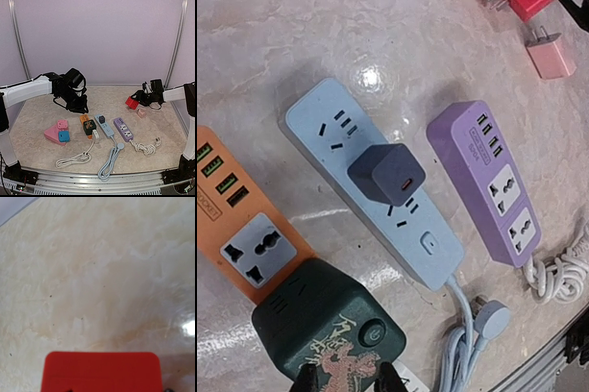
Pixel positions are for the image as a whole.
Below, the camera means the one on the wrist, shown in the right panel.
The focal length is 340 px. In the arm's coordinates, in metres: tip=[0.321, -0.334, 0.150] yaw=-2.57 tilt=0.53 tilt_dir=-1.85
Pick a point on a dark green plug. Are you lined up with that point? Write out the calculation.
Dark green plug: at (323, 328)
Spot straight below the gripper: (270, 275)
Offset right in the picture ≈ 0.011 m
Offset up in the picture ≈ -0.009 m
Picture right, in the arm's axes = (cos(yaw), sin(yaw)) = (cos(-2.57), sin(-2.57)) = (-0.841, -0.541)
Picture up, in the arm's axes = (-sin(yaw), cos(yaw)) = (0.541, -0.841)
Move = offset right × picture right + offset up × picture up = 0.011 × (-0.841, -0.541) + (-0.009) × (0.541, -0.841) = (-0.014, 0.002) m
New position = tip + move = (0.321, -0.334) + (-0.014, 0.002) = (0.307, -0.332) m
Distance to move = √((-0.014)² + 0.002²) = 0.014 m
Lined up (within 0.02 m)? 0.014 < 0.02, so yes
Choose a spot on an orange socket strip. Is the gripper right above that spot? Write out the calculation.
Orange socket strip: at (217, 207)
Spot straight below the gripper: (270, 275)
Offset right in the picture ≈ -0.028 m
Offset up in the picture ≈ 0.042 m
Picture right, in the arm's axes = (cos(yaw), sin(yaw)) = (cos(-2.57), sin(-2.57)) = (-0.841, -0.541)
Picture up, in the arm's axes = (-sin(yaw), cos(yaw)) = (0.541, -0.841)
Move = offset right × picture right + offset up × picture up = -0.028 × (-0.841, -0.541) + 0.042 × (0.541, -0.841) = (0.046, -0.020) m
New position = tip + move = (0.321, -0.334) + (0.046, -0.020) = (0.367, -0.354) m
Distance to move = √(0.046² + (-0.020)²) = 0.050 m
Lined up (within 0.02 m)? 0.050 ≥ 0.02, so no
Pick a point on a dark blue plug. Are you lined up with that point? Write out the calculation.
Dark blue plug: at (385, 174)
Spot straight below the gripper: (270, 275)
Offset right in the picture ≈ 0.059 m
Offset up in the picture ≈ 0.057 m
Picture right, in the arm's axes = (cos(yaw), sin(yaw)) = (cos(-2.57), sin(-2.57)) = (-0.841, -0.541)
Picture up, in the arm's axes = (-sin(yaw), cos(yaw)) = (0.541, -0.841)
Move = offset right × picture right + offset up × picture up = 0.059 × (-0.841, -0.541) + 0.057 × (0.541, -0.841) = (-0.019, -0.080) m
New position = tip + move = (0.321, -0.334) + (-0.019, -0.080) = (0.302, -0.414) m
Distance to move = √((-0.019)² + (-0.080)²) = 0.082 m
Lined up (within 0.02 m)? 0.082 ≥ 0.02, so no
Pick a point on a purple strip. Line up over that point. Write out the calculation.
Purple strip: at (496, 184)
Spot straight below the gripper: (270, 275)
Offset right in the picture ≈ 0.185 m
Offset up in the picture ≈ 0.047 m
Picture right, in the arm's axes = (cos(yaw), sin(yaw)) = (cos(-2.57), sin(-2.57)) = (-0.841, -0.541)
Picture up, in the arm's axes = (-sin(yaw), cos(yaw)) = (0.541, -0.841)
Move = offset right × picture right + offset up × picture up = 0.185 × (-0.841, -0.541) + 0.047 × (0.541, -0.841) = (-0.130, -0.140) m
New position = tip + move = (0.321, -0.334) + (-0.130, -0.140) = (0.191, -0.474) m
Distance to move = √((-0.130)² + (-0.140)²) = 0.191 m
Already lined up (within 0.02 m)? 0.191 ≥ 0.02, so no
